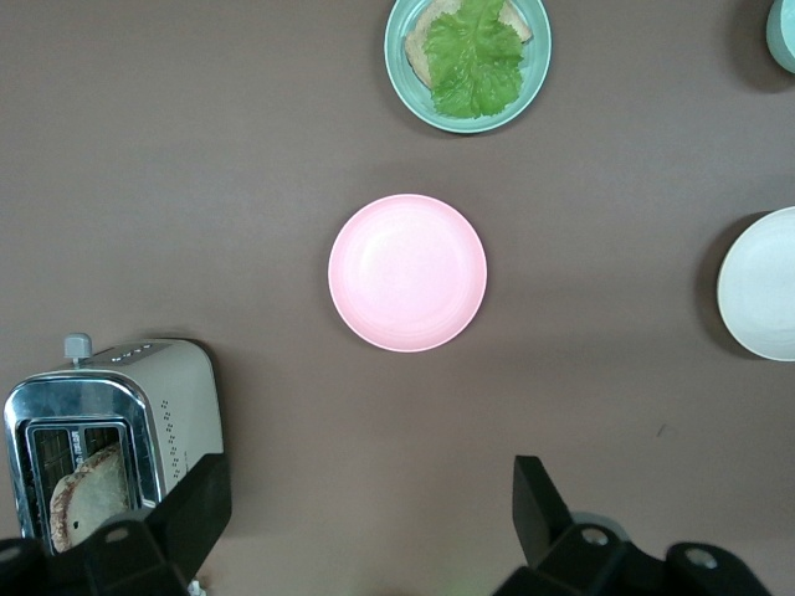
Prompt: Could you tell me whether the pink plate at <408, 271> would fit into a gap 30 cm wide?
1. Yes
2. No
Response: 1. Yes

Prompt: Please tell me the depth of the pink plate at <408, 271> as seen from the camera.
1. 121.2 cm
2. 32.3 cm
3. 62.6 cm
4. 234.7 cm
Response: 3. 62.6 cm

